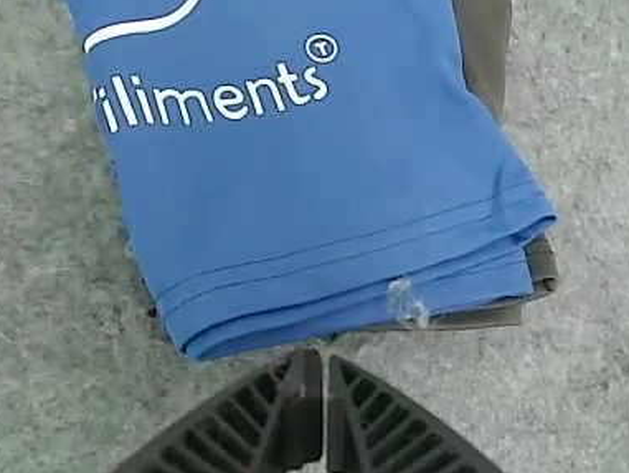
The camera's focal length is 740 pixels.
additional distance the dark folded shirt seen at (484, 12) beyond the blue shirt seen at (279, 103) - 1.7 inches
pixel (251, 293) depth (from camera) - 9.2 inches
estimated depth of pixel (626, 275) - 13.9 inches
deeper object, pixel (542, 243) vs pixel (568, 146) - pixel (568, 146)
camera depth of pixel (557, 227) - 13.6 inches
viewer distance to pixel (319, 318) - 9.8 inches
